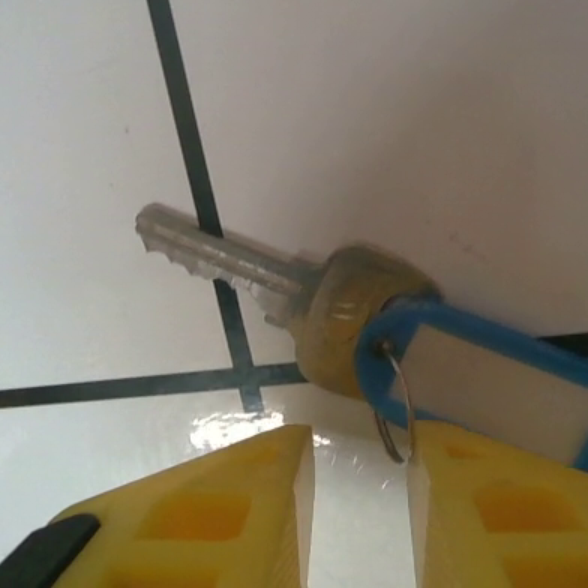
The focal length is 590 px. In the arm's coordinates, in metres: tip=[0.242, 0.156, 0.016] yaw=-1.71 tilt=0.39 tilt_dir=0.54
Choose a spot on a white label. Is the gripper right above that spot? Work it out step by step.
White label: at (513, 386)
Where the gripper would land: (370, 431)
Gap right in the image: about 0.023 m
Gap up in the image: about 0.010 m
Image right, in the arm's axes = (cos(yaw), sin(yaw)) = (cos(-1.71), sin(-1.71)) = (-0.139, -0.990)
Image up, in the arm's axes = (-sin(yaw), cos(yaw)) = (0.990, -0.139)
Move = gap right * image right + gap up * image up = 0.023 * (-0.139, -0.990) + 0.010 * (0.990, -0.139) = (0.007, -0.024) m
Goal = tip + move = (0.242, 0.156) + (0.007, -0.024) = (0.249, 0.132) m
Length of the move = sqrt(0.007^2 + (-0.024)^2) = 0.025 m
Lined up (within 0.02 m)? 0.025 >= 0.02, so no
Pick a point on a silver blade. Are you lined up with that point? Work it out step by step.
Silver blade: at (266, 276)
Where the gripper would land: (370, 431)
Gap right in the image: about -0.017 m
Gap up in the image: about 0.027 m
Image right, in the arm's axes = (cos(yaw), sin(yaw)) = (cos(-1.71), sin(-1.71)) = (-0.139, -0.990)
Image up, in the arm's axes = (-sin(yaw), cos(yaw)) = (0.990, -0.139)
Move = gap right * image right + gap up * image up = -0.017 * (-0.139, -0.990) + 0.027 * (0.990, -0.139) = (0.029, 0.013) m
Goal = tip + move = (0.242, 0.156) + (0.029, 0.013) = (0.271, 0.169) m
Length of the move = sqrt(0.029^2 + 0.013^2) = 0.032 m
Lined up (within 0.02 m)? 0.032 >= 0.02, so no
